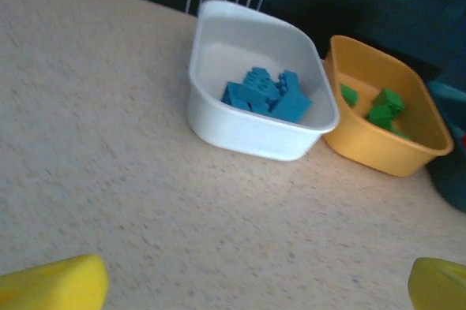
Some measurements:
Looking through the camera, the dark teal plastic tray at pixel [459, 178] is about 38.6 centimetres away.
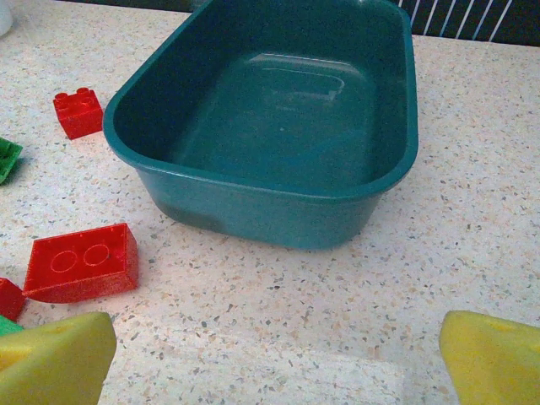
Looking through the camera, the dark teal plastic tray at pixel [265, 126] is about 26.7 centimetres away.
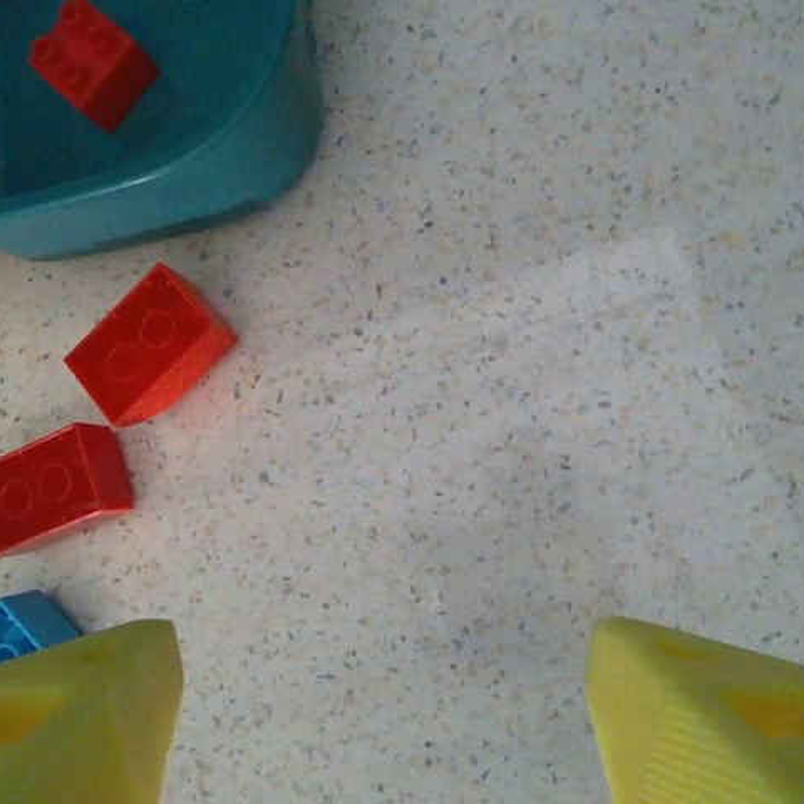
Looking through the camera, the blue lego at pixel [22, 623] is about 21.4 centimetres away.
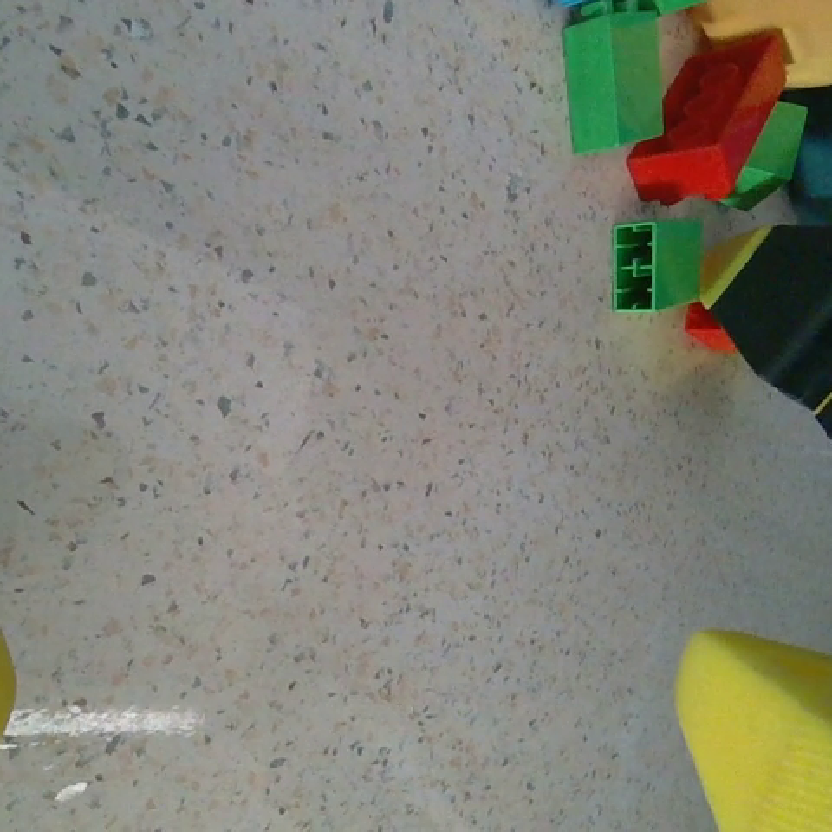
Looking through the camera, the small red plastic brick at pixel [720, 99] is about 23.4 centimetres away.
